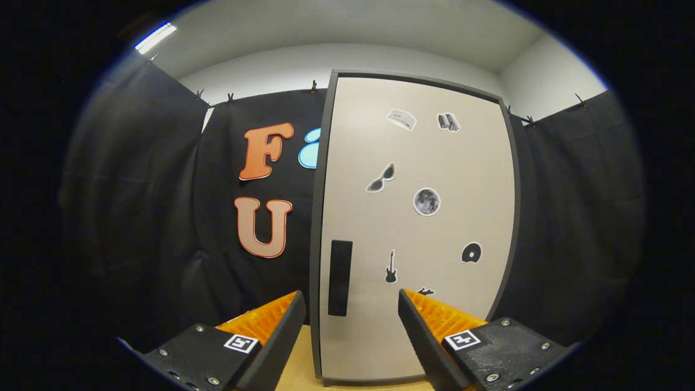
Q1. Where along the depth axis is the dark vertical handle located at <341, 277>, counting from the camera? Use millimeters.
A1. It's about 280 mm away.

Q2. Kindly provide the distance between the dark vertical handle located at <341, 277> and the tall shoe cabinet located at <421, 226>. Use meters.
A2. approx 0.150 m

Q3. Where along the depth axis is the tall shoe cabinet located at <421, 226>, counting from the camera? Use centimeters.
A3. Roughly 28.6 cm from the viewpoint.

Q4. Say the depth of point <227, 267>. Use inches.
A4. Its depth is about 30.1 in.

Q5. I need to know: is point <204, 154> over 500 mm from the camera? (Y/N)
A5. Y

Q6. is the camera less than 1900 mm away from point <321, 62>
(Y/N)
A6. Y

